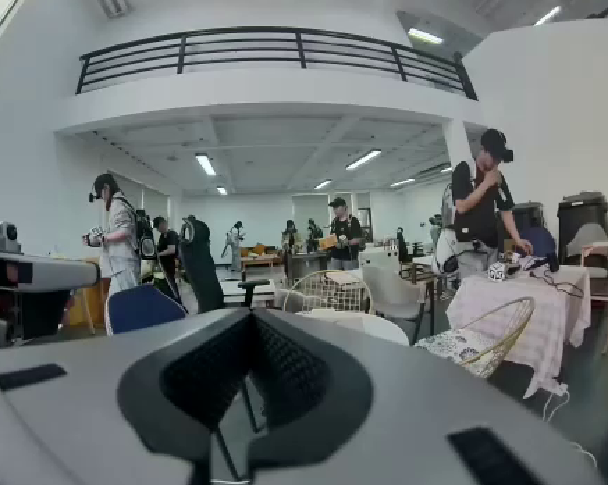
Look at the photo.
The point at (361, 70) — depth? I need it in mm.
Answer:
2316 mm
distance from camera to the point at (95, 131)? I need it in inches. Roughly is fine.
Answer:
74 in
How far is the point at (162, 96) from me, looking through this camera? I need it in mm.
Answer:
1543 mm
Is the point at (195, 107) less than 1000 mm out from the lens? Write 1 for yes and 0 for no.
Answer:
0
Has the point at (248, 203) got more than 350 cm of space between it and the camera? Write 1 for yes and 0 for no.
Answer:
1
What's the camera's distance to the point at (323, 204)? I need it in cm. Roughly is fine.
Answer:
597 cm
